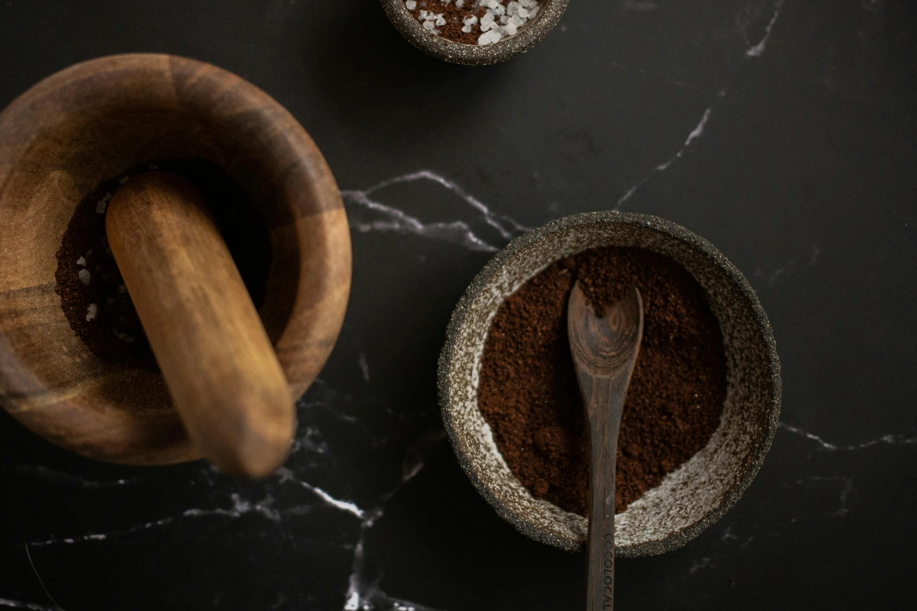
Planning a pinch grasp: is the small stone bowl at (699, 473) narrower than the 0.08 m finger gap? no
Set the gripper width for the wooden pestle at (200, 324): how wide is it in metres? Best guess: 0.031 m.
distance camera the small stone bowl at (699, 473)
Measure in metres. I'd estimate 0.372 m.
